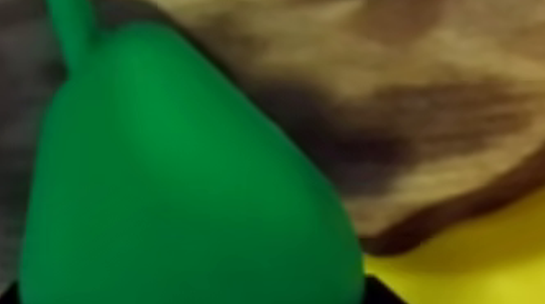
Question: What distance separates the spot at pixel column 325, row 46 from the camera?
Answer: 0.148 metres

Question: From this vantage point, how far off is the spot at pixel column 148, row 2?
Answer: 0.134 metres

Question: Do you think the spot at pixel column 478, row 48 or the spot at pixel column 110, row 291 is closer to the camera?
Answer: the spot at pixel column 110, row 291

Question: What's the z-distance of the spot at pixel column 414, row 143 from the camera?
Answer: 0.167 metres

Question: The spot at pixel column 248, row 301: more than 0.2 metres from the lens or not? Write 1 for yes and 0 for no.
Answer: 0

Question: Distance of the spot at pixel column 115, row 148 from the lens?
Answer: 0.108 metres

